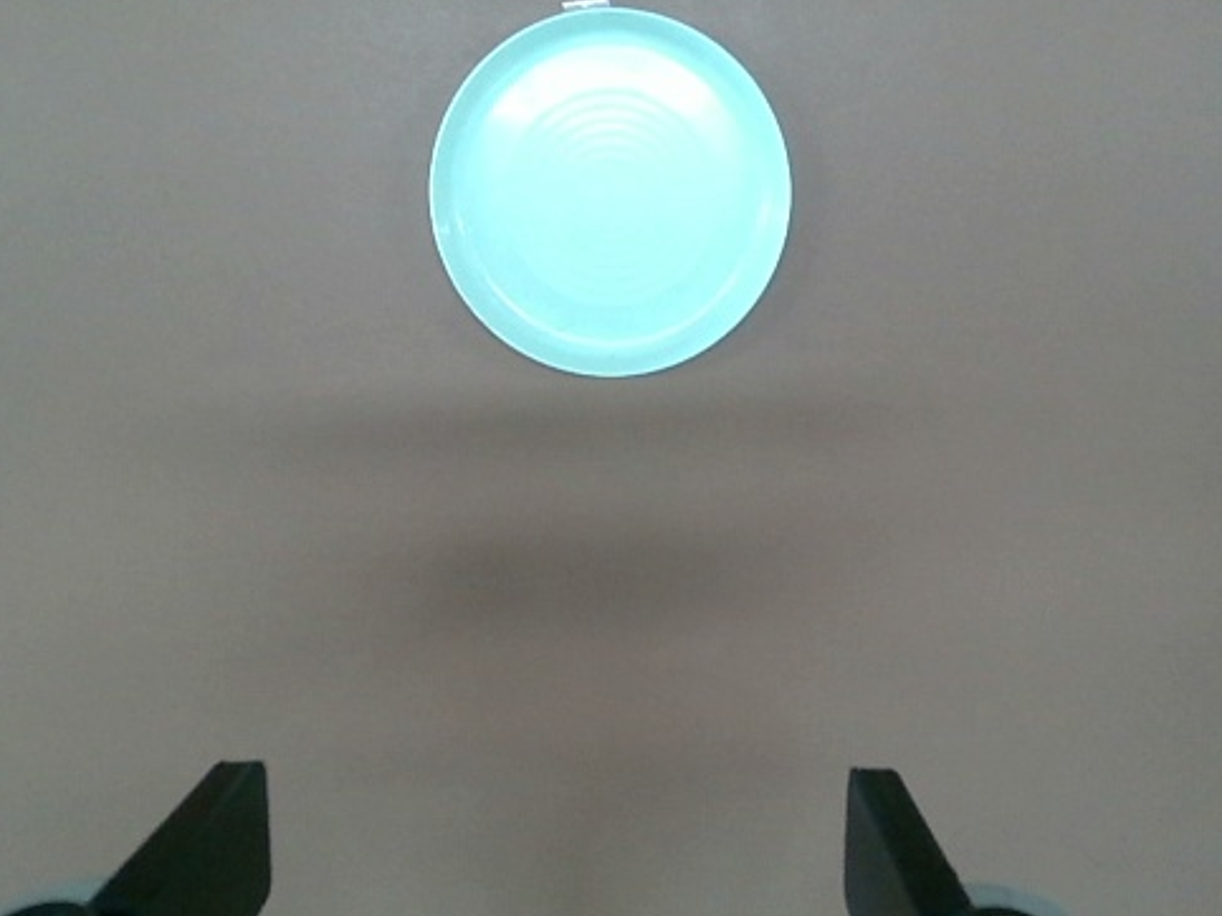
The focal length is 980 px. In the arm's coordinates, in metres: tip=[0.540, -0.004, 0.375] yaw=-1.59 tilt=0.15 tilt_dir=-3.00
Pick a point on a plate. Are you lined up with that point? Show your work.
Plate: at (611, 160)
Going straight down, the gripper lands at: (585, 369)
Offset right in the picture ≈ 0.016 m
Offset up in the picture ≈ 0.108 m
Picture right, in the arm's axes = (cos(yaw), sin(yaw)) = (cos(-1.59), sin(-1.59)) = (-0.019, -1.000)
Picture up, in the arm's axes = (-sin(yaw), cos(yaw)) = (1.000, -0.019)
Move = offset right × picture right + offset up × picture up = 0.016 × (-0.019, -1.000) + 0.108 × (1.000, -0.019) = (0.108, -0.018) m
Target = tip + move = (0.540, -0.004) + (0.108, -0.018) = (0.648, -0.022) m
Distance to move = √(0.108² + (-0.018)²) = 0.109 m
Lined up (within 0.02 m)? 0.109 ≥ 0.02, so no
